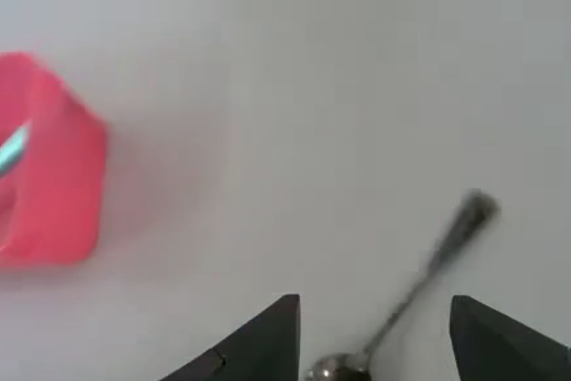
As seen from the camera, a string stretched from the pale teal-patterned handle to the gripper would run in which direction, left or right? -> Right
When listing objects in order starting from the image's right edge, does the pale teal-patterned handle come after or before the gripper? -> After
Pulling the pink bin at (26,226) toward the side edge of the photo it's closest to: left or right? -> Left
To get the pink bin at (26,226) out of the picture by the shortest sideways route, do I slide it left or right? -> Left
